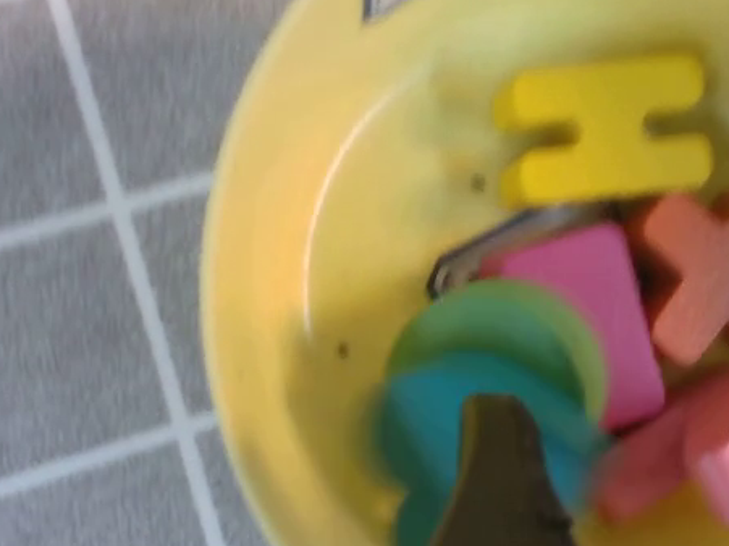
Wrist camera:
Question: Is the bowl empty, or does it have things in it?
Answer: It has things in it.

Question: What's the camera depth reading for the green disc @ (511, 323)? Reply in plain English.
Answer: From the lens, the green disc @ (511, 323) is about 14.8 centimetres away.

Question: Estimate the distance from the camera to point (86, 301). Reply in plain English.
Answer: The distance between the camera and point (86, 301) comes out to 16.4 centimetres.

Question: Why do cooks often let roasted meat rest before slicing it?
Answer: Resting helps the meat hold on to its juices when it is cut.

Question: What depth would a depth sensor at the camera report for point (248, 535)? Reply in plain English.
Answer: From where the picture was taken, point (248, 535) is about 16.7 centimetres away.

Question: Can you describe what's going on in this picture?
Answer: A dark gripper tip reaches over a yellow bowl of colorful toy-like pieces, which sits on a grey surface with a white grid pattern.

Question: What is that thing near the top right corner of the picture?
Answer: It is a yellow block shaped like a thick letter H or I.

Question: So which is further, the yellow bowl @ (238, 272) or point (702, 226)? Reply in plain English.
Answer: Depth comparison of the yellow bowl @ (238, 272) and point (702, 226): the farther is point (702, 226).

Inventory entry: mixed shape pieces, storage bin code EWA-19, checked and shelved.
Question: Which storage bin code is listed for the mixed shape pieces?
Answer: EWA-19

